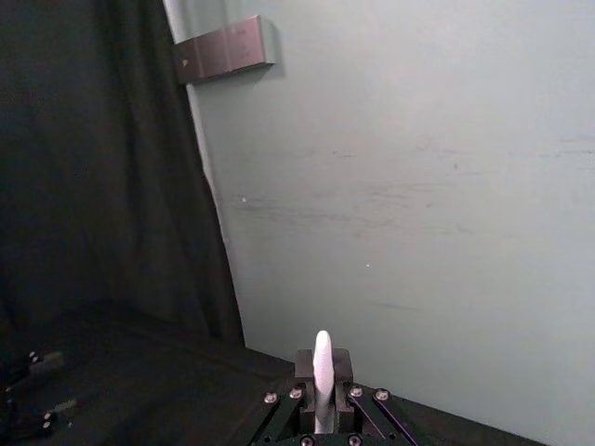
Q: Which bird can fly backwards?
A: The hummingbird
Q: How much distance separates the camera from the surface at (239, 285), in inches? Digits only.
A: 41.2
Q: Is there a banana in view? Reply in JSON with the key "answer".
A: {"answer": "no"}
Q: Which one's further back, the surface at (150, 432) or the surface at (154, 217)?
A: surface at (154, 217)
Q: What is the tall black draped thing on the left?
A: A black curtain
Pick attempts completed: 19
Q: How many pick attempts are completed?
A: 19 pick attempts have been completed.
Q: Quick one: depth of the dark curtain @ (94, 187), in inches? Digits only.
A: 32.9
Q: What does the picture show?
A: A gripper points toward a scuffed pale grey wall, with a black curtain on the left and a metallic box-like piece near the top.
